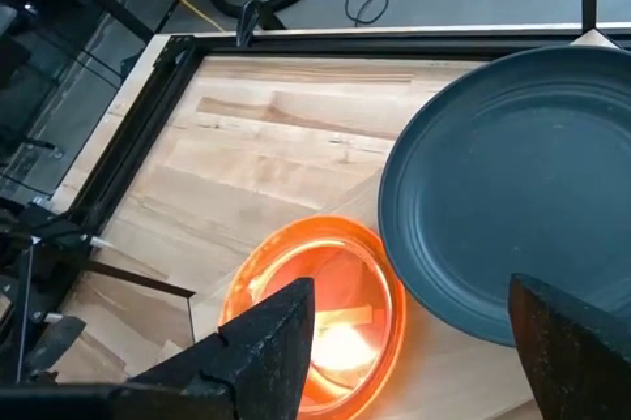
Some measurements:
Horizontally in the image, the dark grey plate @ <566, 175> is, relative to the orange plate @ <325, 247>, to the right.
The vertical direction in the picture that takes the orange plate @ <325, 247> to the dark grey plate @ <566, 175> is up.
